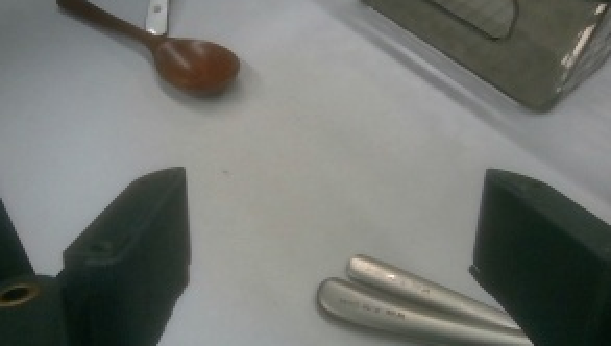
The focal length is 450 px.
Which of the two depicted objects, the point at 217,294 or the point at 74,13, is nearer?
the point at 217,294

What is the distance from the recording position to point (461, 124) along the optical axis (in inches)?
10.04

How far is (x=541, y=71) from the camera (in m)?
0.23

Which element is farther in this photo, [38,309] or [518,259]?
[518,259]

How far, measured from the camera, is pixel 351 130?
258mm

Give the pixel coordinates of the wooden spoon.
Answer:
(194, 61)

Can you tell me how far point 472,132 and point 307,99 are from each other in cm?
9.6

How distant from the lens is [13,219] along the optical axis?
0.24 metres

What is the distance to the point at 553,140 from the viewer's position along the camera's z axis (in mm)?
245

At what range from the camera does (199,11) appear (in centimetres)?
32.5

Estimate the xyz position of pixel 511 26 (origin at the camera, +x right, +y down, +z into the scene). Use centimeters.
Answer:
(10.4, -7.4, 22.9)

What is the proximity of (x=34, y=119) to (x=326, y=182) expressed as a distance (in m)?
0.19

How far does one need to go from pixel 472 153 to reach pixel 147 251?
208 mm

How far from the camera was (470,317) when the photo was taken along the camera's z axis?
19.7 cm

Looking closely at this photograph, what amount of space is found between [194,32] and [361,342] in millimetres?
230

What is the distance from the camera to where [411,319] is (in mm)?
194

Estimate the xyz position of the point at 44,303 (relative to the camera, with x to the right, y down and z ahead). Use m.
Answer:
(-0.035, 0.018, 0.060)

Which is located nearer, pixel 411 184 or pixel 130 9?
pixel 411 184
